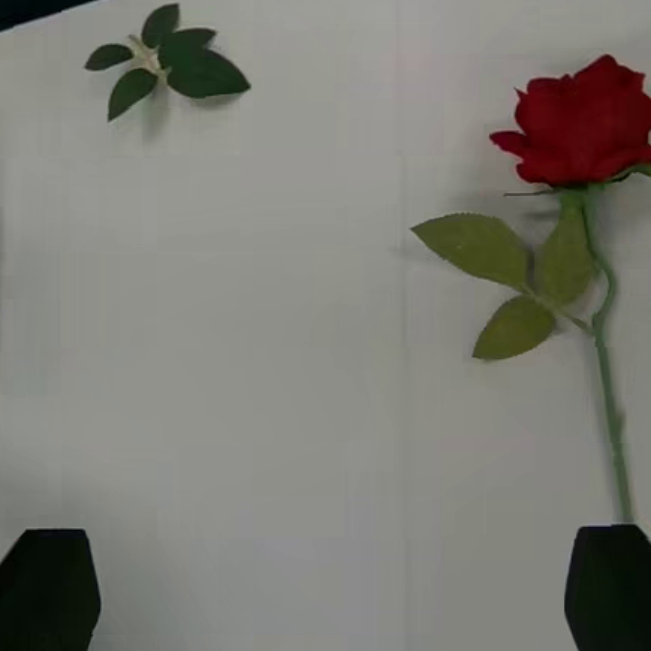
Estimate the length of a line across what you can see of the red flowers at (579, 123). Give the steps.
Actual size ≈ 5.9 cm
Edge pixels: (562, 76), (601, 181)
Size in the image = √((601 - 562)² + (181 - 76)²) = 112 px
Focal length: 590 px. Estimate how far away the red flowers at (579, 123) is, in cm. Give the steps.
Distance = focal length × actual size / size in the image = 590 × 5.9 / 112 = 31.1 cm
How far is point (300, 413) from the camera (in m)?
0.428
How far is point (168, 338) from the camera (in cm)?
48.8
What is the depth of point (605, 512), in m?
0.336
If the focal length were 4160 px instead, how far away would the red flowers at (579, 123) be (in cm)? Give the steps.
Distance = focal length × actual size / size in the image = 4160 × 5.9 / 112 = 219.1 cm
